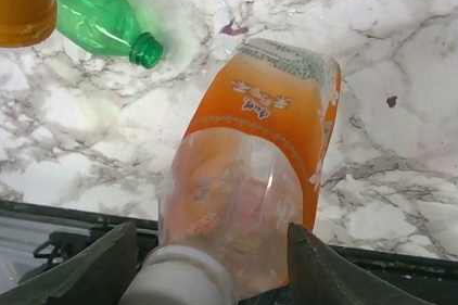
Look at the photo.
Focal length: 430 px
Q1. Sideways bump of the slim green bottle seen at (98, 20) with the gripper: leading edge is right or left, camera view?
A1. left

Q2. Is the statement 'the slim green bottle seen at (98, 20) is to the right of the gripper, as the camera sees it' false or true?
A2. false

